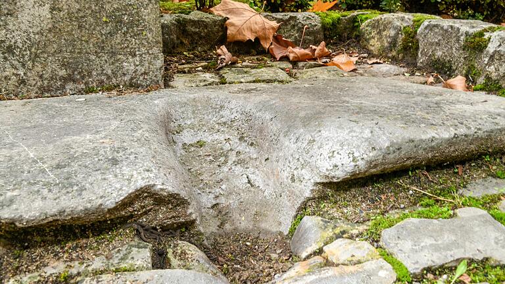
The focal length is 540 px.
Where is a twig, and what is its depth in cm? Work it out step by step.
Pixel: (425, 192)
Edge pixels: (396, 182), (456, 203)
Size in the image = √((456 − 396)² + (203 − 182)²) = 64 px
Real size ≈ 10.2 cm
Distance from the camera = focal length × real size / size in the image = 540 × 10.2 / 64 = 86.1 cm
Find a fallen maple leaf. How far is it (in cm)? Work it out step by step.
Pixel: (342, 62)
Edge pixels: (327, 63), (355, 66)
Size in the image = √((355 − 327)² + (66 − 63)²) = 28 px
Real size ≈ 7.7 cm
Distance from the camera = focal length × real size / size in the image = 540 × 7.7 / 28 = 148.5 cm
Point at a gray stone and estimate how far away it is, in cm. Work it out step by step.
Pixel: (457, 50)
Edge pixels: (418, 38), (503, 59)
Size in the image = √((503 − 418)² + (59 − 38)²) = 88 px
Real size ≈ 21.4 cm
Distance from the camera = focal length × real size / size in the image = 540 × 21.4 / 88 = 131.3 cm
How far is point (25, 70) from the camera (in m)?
1.111
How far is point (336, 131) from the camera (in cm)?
87.4
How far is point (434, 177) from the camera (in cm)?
89.6
